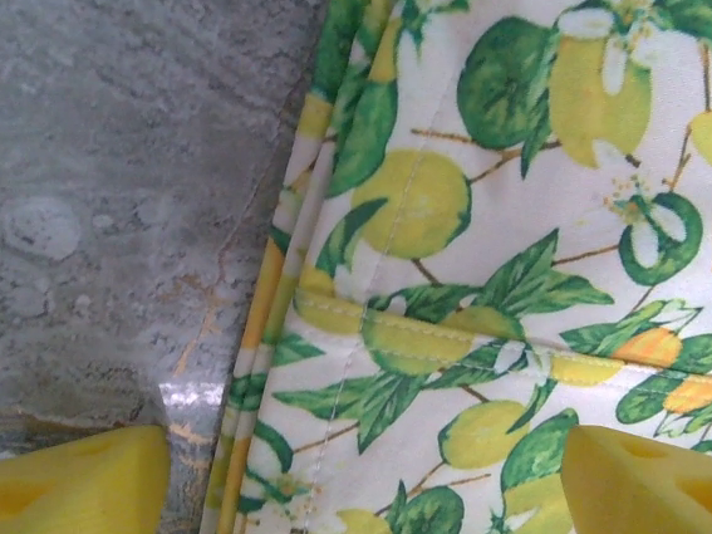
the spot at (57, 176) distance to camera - 7.3 cm
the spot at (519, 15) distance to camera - 7.7 cm
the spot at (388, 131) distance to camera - 7.8 cm
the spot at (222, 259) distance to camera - 8.5 cm
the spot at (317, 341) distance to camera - 8.5 cm
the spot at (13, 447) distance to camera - 8.8 cm
